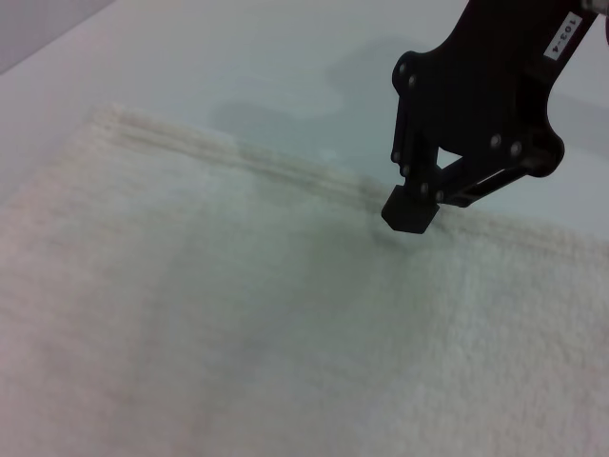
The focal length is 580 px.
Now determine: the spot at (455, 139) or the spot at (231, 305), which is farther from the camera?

spot at (231, 305)

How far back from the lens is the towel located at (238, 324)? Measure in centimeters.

26

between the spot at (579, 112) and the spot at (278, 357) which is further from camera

spot at (579, 112)

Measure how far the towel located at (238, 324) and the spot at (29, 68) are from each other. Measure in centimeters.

26

